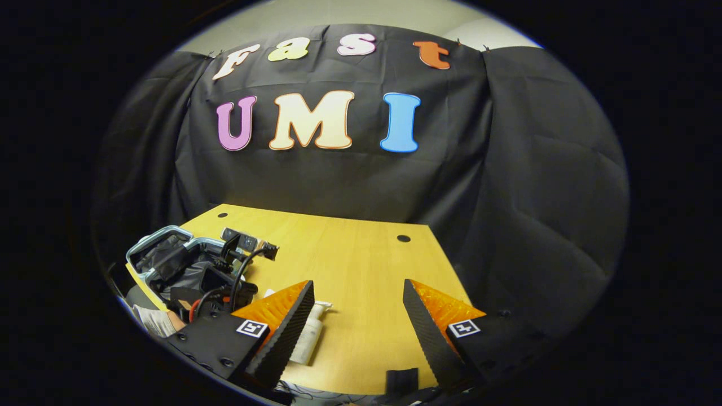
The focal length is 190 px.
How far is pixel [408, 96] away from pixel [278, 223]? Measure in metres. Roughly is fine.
Approx. 0.85 metres.
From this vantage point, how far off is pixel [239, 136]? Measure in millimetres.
Approx. 675 millimetres.
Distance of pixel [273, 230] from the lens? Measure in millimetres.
Approx. 626 millimetres.
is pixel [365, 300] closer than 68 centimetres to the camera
Yes.
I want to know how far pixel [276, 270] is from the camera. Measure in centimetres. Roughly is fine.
Approx. 42 centimetres.
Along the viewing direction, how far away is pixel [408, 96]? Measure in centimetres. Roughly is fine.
Approx. 66 centimetres.
